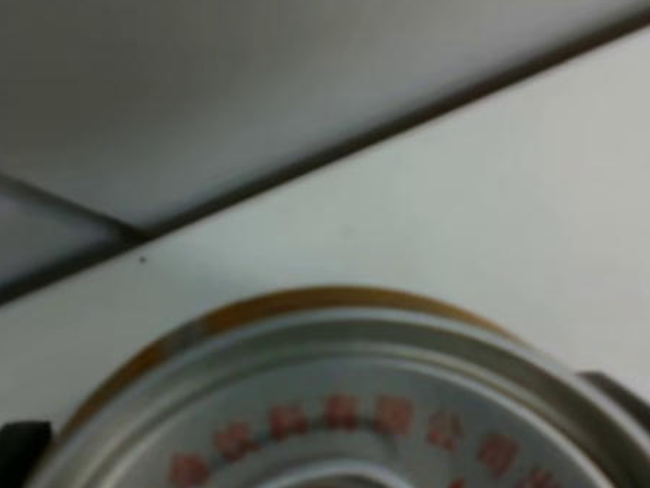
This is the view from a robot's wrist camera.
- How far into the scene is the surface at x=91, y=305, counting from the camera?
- approx. 5.6 inches
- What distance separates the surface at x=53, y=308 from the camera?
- approx. 5.5 inches
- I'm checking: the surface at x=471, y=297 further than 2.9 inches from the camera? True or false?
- true
